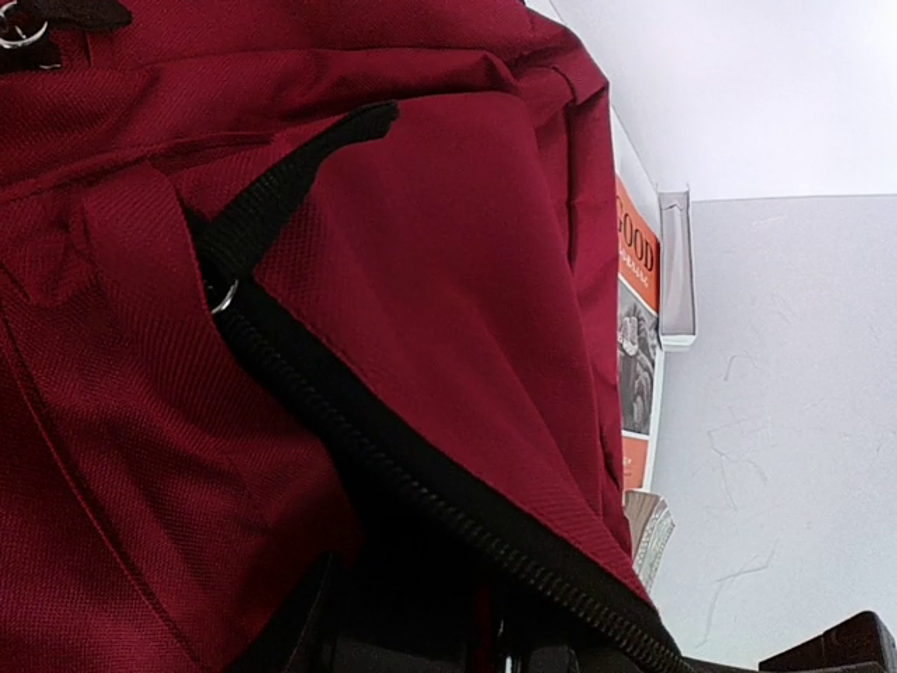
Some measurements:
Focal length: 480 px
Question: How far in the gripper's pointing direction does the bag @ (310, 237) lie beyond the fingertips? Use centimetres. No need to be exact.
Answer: Roughly 3 cm

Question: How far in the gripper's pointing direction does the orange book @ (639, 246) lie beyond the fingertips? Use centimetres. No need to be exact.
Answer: Roughly 37 cm

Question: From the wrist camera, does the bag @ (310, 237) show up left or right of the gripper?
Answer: Left

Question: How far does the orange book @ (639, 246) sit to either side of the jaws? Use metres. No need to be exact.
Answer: Right 0.20 m

